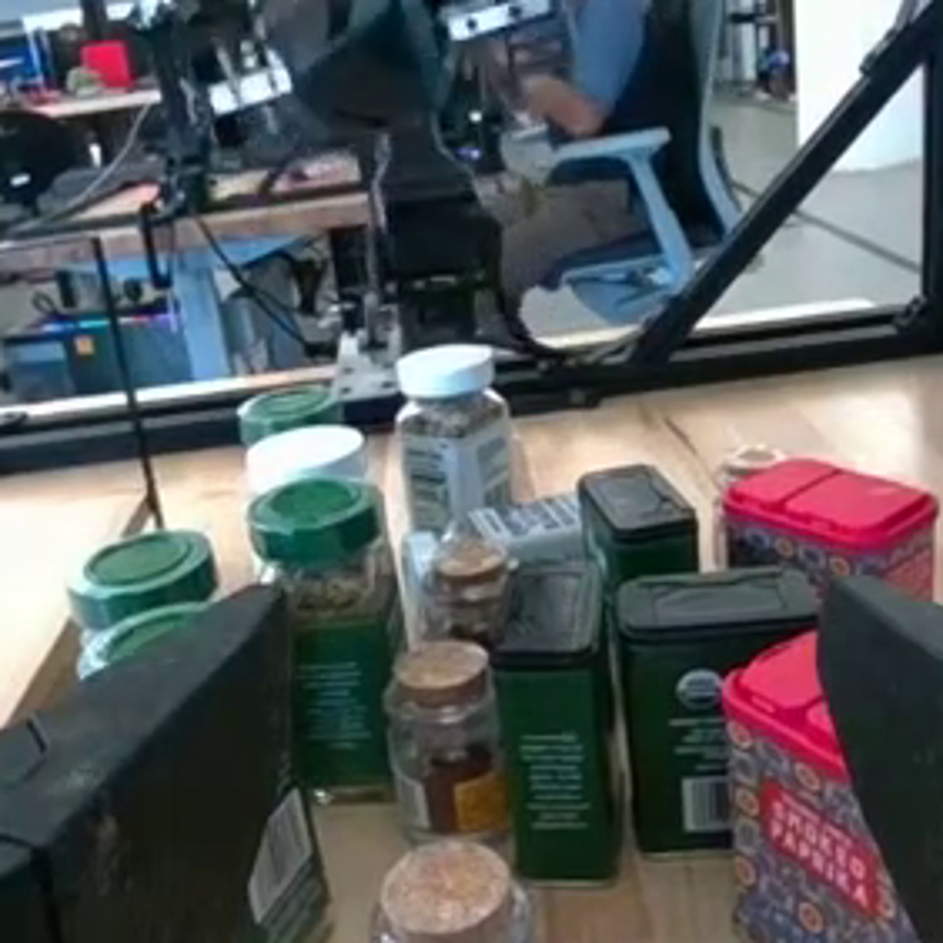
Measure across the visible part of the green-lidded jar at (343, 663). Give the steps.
True span ≈ 11.2 cm
Edges: (309, 478), (369, 797)
Apparent span = √((369 − 309)² + (797 − 478)²) = 325 px
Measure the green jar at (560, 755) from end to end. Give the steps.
True span ≈ 9.6 cm
Edges: (539, 566), (575, 881)
Apparent span = √((575 − 539)² + (881 − 566)²) = 317 px
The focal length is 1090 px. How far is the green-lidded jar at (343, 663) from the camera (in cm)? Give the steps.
Depth = focal length × true span ÷ apparent span = 1090 × 11.2 ÷ 325 = 37.6 cm
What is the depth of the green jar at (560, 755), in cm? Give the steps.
Depth = focal length × true span ÷ apparent span = 1090 × 9.6 ÷ 317 = 33.0 cm
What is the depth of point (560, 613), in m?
0.321
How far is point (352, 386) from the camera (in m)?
0.772
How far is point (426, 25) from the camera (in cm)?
46.1
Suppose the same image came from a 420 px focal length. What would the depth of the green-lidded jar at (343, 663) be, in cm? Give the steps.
Depth = focal length × true span ÷ apparent span = 420 × 11.2 ÷ 325 = 14.5 cm
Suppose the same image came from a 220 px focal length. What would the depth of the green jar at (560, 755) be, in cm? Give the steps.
Depth = focal length × true span ÷ apparent span = 220 × 9.6 ÷ 317 = 6.7 cm
